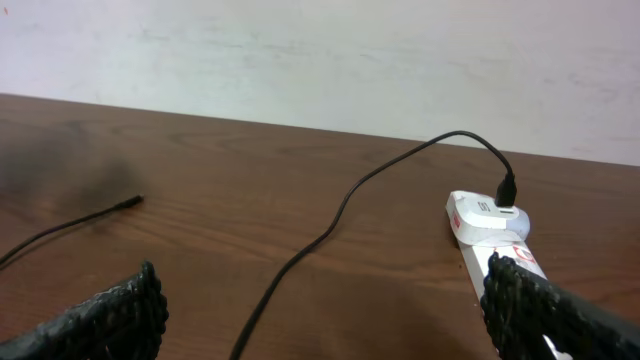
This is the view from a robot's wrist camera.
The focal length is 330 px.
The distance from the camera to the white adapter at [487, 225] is 0.31 meters.
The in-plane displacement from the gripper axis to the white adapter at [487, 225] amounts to 0.16 meters right and 0.10 meters down.
